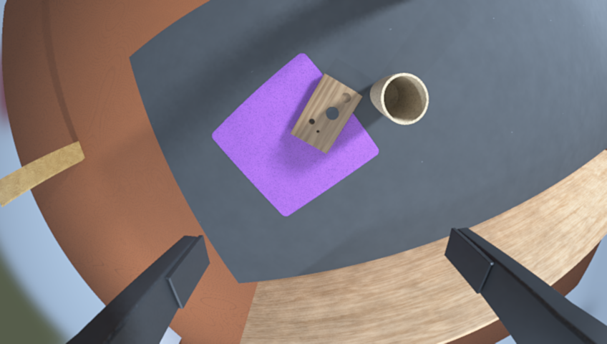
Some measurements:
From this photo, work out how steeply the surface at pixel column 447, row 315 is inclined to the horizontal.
About 90°

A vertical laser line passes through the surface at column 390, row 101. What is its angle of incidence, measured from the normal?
About 1°

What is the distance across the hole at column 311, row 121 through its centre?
About 11 mm

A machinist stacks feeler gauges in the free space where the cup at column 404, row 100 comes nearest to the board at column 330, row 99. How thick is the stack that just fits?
About 16 mm

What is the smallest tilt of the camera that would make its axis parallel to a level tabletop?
About 68°

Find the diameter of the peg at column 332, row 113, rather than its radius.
About 24 mm

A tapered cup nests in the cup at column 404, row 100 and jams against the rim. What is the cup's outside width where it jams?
About 69 mm

